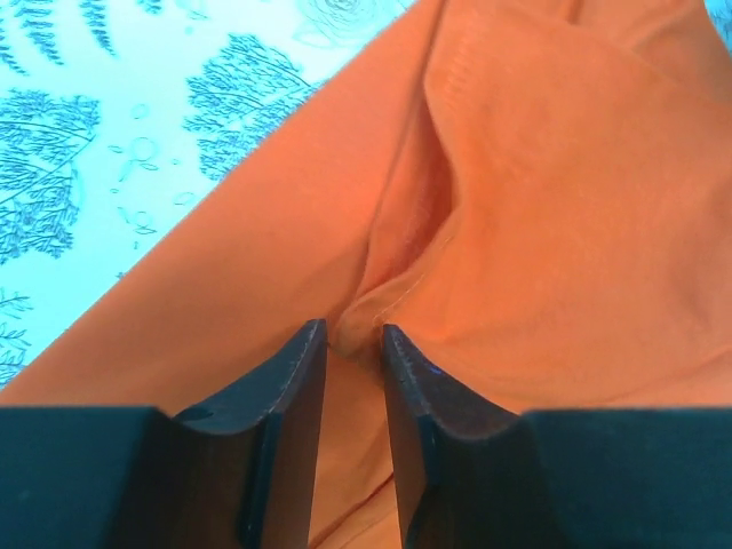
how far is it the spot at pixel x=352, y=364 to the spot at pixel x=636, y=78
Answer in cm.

about 16.6 centimetres

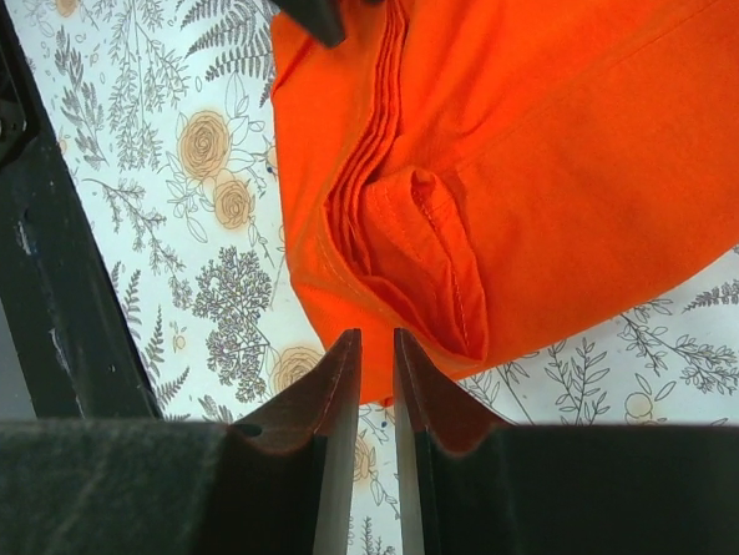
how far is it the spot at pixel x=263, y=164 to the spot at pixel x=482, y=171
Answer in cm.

about 12.6 centimetres

